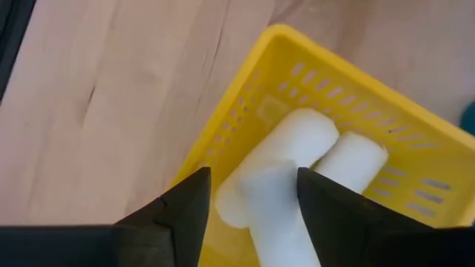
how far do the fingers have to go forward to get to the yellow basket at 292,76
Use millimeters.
Roughly 29 millimeters
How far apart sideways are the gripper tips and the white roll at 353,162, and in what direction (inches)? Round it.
2 inches to the right
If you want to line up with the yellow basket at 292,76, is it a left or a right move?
Right
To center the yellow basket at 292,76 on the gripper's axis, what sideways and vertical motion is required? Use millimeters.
19 millimeters to the right, then 41 millimeters up
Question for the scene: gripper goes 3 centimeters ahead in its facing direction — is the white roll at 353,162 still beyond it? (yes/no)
No
